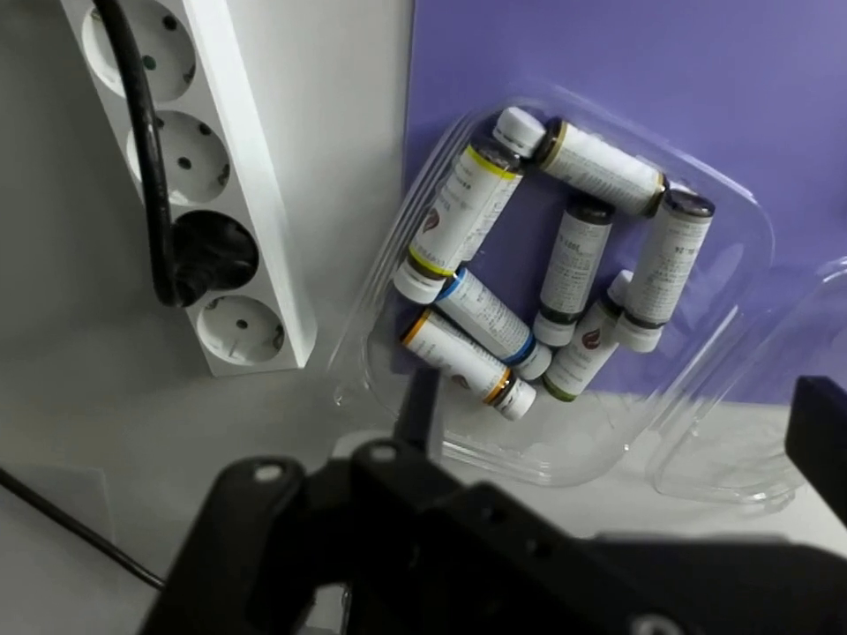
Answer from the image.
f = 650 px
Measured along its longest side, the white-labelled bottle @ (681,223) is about 0.08 metres.
